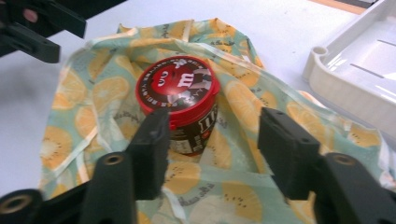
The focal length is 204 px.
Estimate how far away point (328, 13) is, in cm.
31.5
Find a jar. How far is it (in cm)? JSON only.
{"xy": [180, 99], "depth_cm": 14.9}
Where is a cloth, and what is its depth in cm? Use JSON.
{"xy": [234, 186], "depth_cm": 14.5}
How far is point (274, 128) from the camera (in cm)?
8.4
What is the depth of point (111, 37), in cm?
23.5
